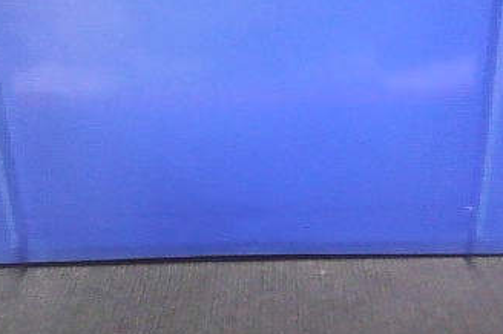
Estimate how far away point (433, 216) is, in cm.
31.8
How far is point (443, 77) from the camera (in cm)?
29.0
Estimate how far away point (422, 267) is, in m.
0.325
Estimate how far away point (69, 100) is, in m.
0.295
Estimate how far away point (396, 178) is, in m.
0.309
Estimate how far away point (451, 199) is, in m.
0.314
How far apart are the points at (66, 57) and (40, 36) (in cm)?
1.2
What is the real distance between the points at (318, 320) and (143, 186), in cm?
9.0
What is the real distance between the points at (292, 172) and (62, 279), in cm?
11.1
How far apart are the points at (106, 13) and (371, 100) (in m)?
0.106
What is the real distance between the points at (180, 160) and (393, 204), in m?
0.091
